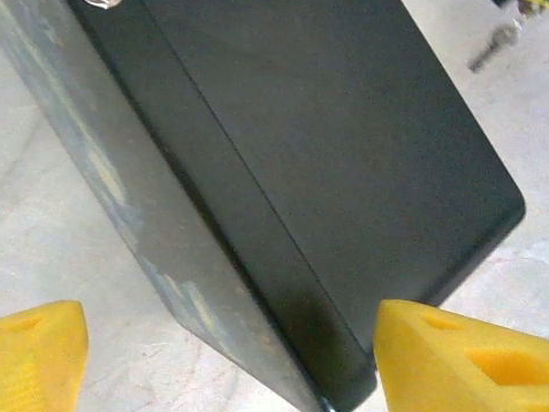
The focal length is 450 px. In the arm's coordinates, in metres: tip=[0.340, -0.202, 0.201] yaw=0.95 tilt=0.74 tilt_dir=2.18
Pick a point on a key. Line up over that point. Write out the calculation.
Key: at (493, 48)
Going straight down, the gripper lands at: (137, 284)
Error right in the image ≈ 0.285 m
Error up in the image ≈ 0.184 m
Image right, in the arm's axes = (cos(yaw), sin(yaw)) = (cos(0.95), sin(0.95)) = (0.582, 0.813)
Image up, in the arm's axes = (-sin(yaw), cos(yaw)) = (-0.813, 0.582)
Move = error right × image right + error up × image up = 0.285 × (0.582, 0.813) + 0.184 × (-0.813, 0.582) = (0.016, 0.339) m
Target = tip + move = (0.340, -0.202) + (0.016, 0.339) = (0.356, 0.137) m
Length of the move = √(0.016² + 0.339²) = 0.339 m
Lined up already (within 0.02 m)? 0.339 ≥ 0.02, so no
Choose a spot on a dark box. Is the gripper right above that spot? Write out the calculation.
Dark box: at (326, 140)
Going straight down, the gripper lands at: (137, 284)
Error right in the image ≈ 0.025 m
Error up in the image ≈ 0.041 m
Image right, in the arm's axes = (cos(yaw), sin(yaw)) = (cos(0.95), sin(0.95)) = (0.582, 0.813)
Image up, in the arm's axes = (-sin(yaw), cos(yaw)) = (-0.813, 0.582)
Move = error right × image right + error up × image up = 0.025 × (0.582, 0.813) + 0.041 × (-0.813, 0.582) = (-0.019, 0.044) m
Target = tip + move = (0.340, -0.202) + (-0.019, 0.044) = (0.321, -0.158) m
Length of the move = √((-0.019)² + 0.044²) = 0.048 m
Lined up (within 0.02 m)? 0.048 ≥ 0.02, so no
